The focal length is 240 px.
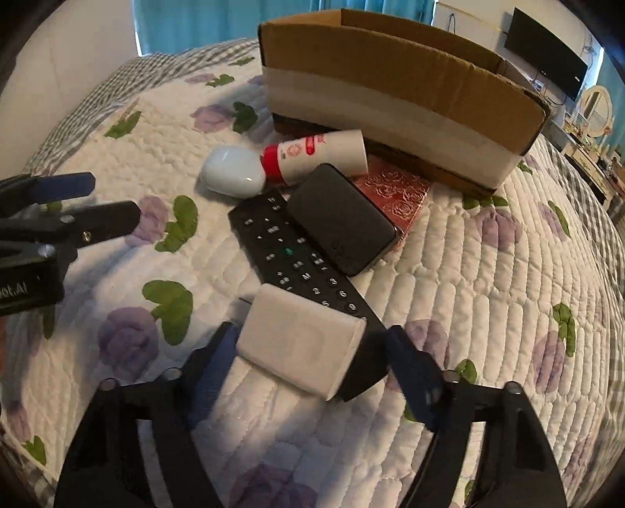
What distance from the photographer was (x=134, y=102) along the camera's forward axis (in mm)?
157

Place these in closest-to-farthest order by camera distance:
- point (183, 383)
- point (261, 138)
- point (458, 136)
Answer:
point (183, 383) → point (458, 136) → point (261, 138)

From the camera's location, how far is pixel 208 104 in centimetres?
18.7

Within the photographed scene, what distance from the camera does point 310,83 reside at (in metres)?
0.143

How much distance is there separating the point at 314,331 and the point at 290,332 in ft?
0.037

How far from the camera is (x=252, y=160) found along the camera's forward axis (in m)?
0.165

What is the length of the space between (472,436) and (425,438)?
0.109ft

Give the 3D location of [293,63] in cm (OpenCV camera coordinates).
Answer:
(-1.4, -14.6, 13.2)

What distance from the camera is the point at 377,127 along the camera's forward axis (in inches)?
6.12

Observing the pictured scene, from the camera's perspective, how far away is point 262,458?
0.287ft

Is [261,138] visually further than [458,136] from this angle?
Yes

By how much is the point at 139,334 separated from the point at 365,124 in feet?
0.673

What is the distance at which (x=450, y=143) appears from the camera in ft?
0.449

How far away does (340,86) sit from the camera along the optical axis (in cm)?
13.7

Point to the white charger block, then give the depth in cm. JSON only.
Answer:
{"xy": [298, 344], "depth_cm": 10.0}

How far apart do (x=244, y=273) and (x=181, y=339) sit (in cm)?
5.8

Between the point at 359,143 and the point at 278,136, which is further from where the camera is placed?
the point at 278,136

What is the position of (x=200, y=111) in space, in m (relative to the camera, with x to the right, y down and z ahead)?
(-0.106, -0.144, 0.178)
